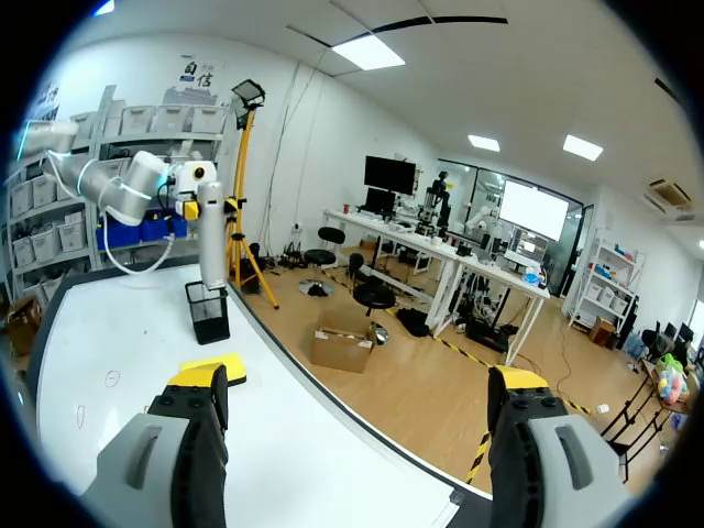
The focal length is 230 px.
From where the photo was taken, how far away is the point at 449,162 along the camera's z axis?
16.726 ft

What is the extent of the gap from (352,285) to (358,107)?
2.661 meters

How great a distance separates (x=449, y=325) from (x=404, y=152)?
138.76 inches

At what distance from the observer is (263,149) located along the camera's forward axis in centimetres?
220.0

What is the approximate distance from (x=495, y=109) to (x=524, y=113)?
0.423 meters

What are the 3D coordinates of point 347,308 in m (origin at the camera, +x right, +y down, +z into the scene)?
(-0.101, 0.361, 2.112)

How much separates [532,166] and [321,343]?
5291 mm

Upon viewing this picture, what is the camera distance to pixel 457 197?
521.9 cm

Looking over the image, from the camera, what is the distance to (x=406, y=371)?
146.1 centimetres

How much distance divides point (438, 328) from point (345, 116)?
3024 millimetres

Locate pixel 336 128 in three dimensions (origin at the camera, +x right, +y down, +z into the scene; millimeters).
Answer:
(-308, -1975, 2813)

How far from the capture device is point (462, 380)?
142.0cm

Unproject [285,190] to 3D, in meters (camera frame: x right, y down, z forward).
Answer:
(-0.893, -0.964, 2.645)

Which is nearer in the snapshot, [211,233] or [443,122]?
[211,233]

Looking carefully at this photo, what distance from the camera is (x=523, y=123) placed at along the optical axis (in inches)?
85.74

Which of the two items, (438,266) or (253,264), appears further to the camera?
(438,266)

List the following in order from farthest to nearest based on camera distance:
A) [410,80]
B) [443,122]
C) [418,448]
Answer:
[443,122], [410,80], [418,448]

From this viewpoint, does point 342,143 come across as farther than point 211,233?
Yes

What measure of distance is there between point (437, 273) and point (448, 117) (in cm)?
267.8

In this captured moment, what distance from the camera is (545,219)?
1430 mm

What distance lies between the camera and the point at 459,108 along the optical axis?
2.590 metres

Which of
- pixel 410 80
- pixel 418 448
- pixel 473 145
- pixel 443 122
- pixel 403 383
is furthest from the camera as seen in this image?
pixel 473 145

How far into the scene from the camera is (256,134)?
2.063 m
